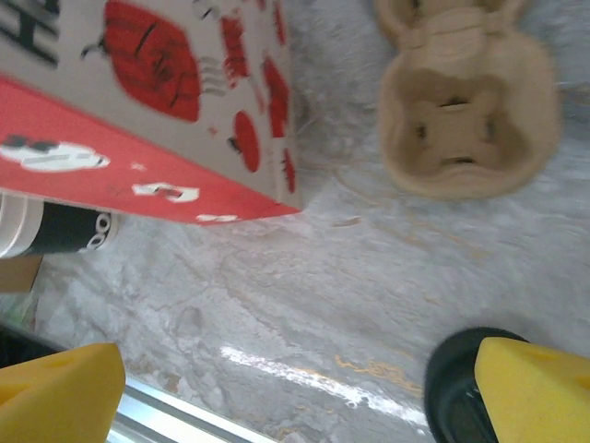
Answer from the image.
**After rotating the photo 90 degrees counterclockwise, is the brown cup carrier lower or higher than the paper cup?**
higher

**Splitting the image down the middle, would the left piece hold more or less of the paper cup than the right piece?**
more

**Suppose the image is cut in two down the middle and only the right piece is saved. Is the brown cup carrier in the saved piece?**
yes

